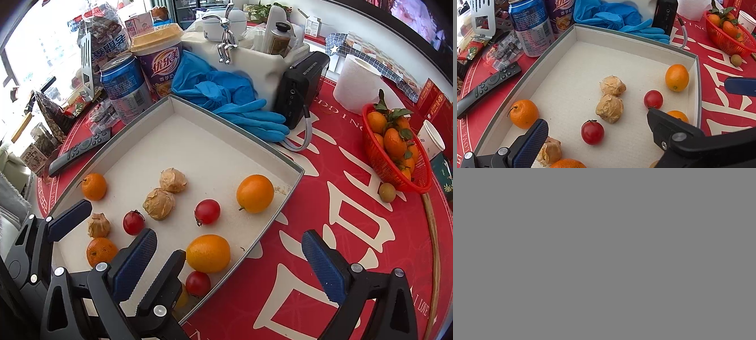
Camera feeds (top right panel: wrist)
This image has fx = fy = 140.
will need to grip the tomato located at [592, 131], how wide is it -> approximately 2.3 cm
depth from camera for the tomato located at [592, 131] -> approximately 13.0 cm
